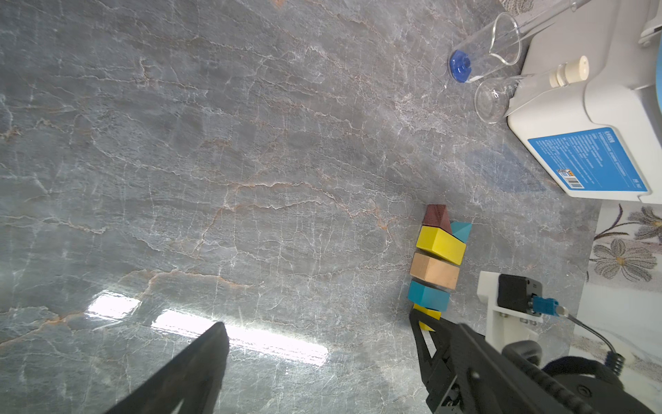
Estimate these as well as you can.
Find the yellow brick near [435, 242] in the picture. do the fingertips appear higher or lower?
lower

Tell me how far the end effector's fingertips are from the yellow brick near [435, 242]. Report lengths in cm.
23.7

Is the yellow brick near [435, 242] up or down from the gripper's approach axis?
down

